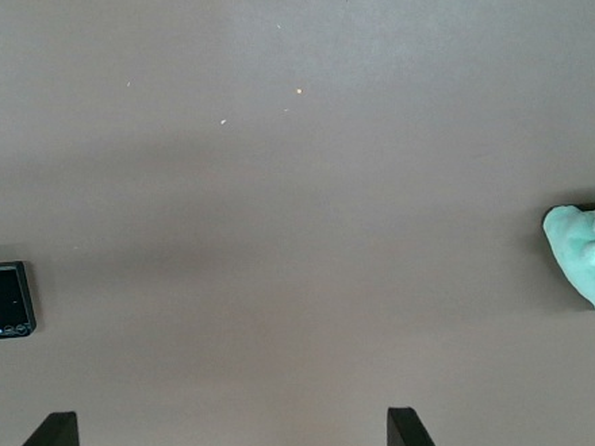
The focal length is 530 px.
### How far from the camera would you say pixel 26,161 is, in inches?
20.2

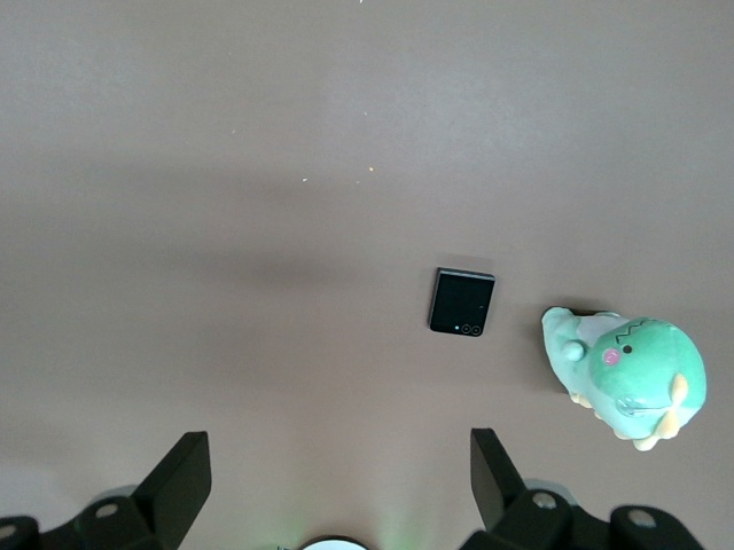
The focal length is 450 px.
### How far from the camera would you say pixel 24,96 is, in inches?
19.9

